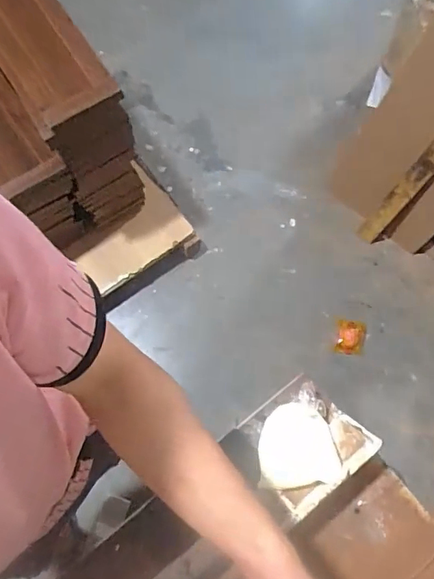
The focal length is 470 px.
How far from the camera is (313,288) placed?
1.609 meters

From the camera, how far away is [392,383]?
1.545 metres

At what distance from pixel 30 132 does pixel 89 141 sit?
0.557 ft

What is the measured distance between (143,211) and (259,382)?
65.8cm

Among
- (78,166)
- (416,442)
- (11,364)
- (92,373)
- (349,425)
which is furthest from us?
(416,442)

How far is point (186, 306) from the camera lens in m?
1.570

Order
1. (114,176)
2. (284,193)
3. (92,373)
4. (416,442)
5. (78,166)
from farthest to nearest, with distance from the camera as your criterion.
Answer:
(284,193) → (416,442) → (114,176) → (78,166) → (92,373)

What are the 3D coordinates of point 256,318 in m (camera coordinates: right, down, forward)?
(0.131, 0.098, 1.577)

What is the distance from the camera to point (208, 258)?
1.621 meters

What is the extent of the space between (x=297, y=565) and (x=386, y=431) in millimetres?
1225

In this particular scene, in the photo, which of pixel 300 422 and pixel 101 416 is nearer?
pixel 101 416

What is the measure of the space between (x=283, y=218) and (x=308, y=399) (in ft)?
3.654

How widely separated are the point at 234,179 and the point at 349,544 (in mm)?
1313

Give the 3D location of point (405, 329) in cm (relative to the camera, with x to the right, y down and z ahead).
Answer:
(60.9, 13.1, 154.7)

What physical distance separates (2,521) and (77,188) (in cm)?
92.3

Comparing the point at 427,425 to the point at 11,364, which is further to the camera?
the point at 427,425

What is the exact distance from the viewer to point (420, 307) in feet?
4.999

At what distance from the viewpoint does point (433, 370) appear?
1526mm

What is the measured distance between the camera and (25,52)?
972 mm

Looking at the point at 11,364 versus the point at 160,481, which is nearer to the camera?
the point at 11,364

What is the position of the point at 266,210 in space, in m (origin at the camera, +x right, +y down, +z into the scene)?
(0.176, -0.279, 1.699)

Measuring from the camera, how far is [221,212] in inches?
66.66

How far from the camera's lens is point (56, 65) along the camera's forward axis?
97.1cm
